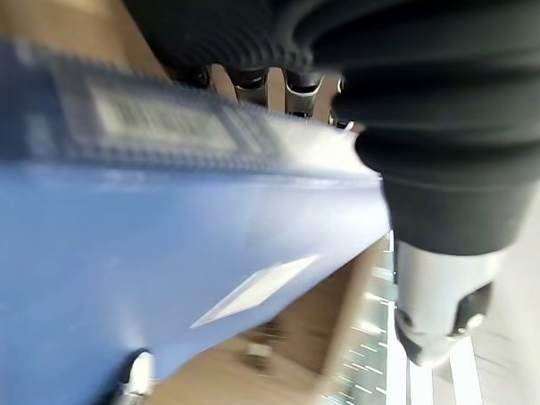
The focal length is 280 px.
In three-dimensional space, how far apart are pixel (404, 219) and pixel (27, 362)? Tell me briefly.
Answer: Just about 150 mm.
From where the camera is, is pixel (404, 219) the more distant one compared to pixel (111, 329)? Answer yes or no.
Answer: No
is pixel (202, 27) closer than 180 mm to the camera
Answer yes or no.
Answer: Yes
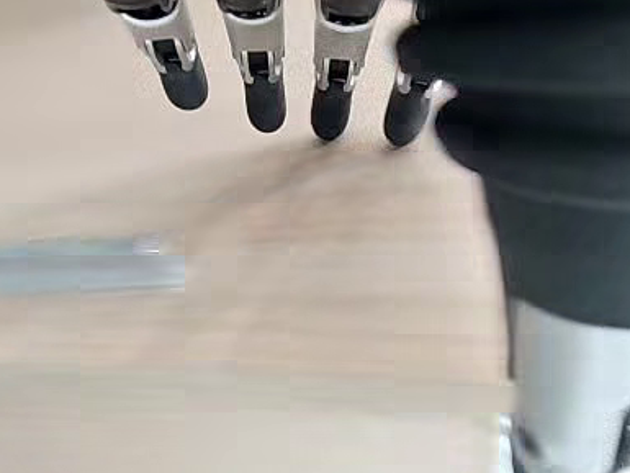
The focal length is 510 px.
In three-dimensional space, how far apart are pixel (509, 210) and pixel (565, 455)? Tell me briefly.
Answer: Just about 59 mm.
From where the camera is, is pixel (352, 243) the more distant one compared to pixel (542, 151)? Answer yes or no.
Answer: Yes
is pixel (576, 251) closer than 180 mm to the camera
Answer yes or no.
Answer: Yes
